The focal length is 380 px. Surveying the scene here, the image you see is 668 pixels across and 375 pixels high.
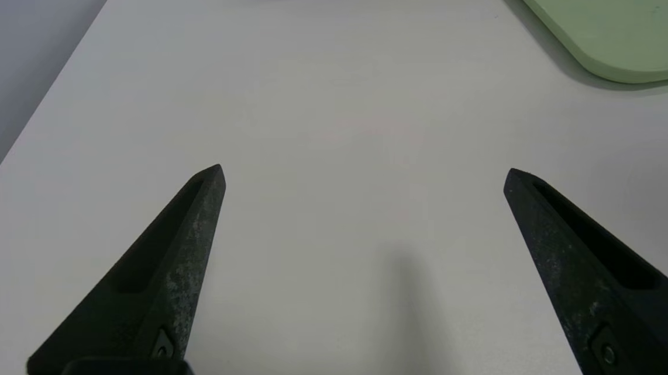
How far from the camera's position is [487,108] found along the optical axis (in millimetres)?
228

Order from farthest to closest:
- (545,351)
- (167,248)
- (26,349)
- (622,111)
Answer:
(622,111) > (26,349) > (545,351) > (167,248)

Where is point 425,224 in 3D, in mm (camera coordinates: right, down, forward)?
(45, 18, 187)

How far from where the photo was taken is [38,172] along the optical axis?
0.25 meters

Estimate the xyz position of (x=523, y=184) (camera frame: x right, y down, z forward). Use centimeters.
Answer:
(5.6, -0.1, 11.0)

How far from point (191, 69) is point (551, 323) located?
0.953ft

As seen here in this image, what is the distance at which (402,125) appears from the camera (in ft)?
0.75

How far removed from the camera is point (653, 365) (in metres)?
0.06

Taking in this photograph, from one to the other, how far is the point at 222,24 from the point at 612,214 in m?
0.32

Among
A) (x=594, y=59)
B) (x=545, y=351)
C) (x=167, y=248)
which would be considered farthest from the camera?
(x=594, y=59)

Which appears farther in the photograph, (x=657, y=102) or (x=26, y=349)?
(x=657, y=102)

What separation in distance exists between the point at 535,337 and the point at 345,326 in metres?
0.08

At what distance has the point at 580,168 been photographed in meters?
0.19

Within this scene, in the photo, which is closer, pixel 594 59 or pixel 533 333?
pixel 533 333

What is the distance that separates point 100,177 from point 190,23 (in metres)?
0.18

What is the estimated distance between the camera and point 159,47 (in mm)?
328

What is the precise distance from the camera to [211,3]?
0.36 m

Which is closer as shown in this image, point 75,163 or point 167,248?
point 167,248

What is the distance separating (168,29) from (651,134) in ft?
1.22

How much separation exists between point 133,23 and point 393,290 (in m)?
0.36

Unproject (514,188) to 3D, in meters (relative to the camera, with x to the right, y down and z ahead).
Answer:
(0.056, 0.000, 0.116)

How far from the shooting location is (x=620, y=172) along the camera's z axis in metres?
0.19

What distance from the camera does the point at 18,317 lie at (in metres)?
0.19
